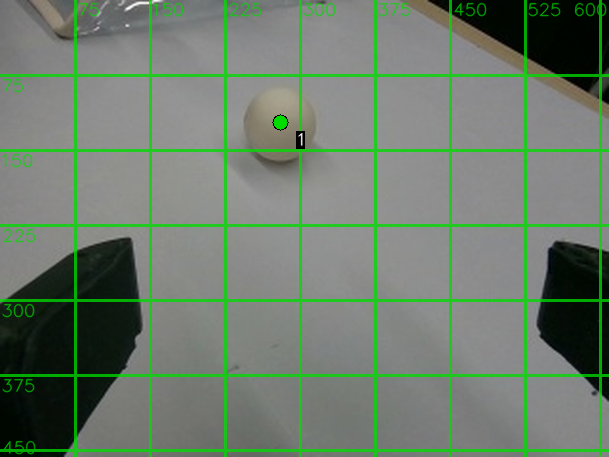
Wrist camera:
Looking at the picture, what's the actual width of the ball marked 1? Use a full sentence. The ball marked 1 is roughly 3.8 centimetres across.
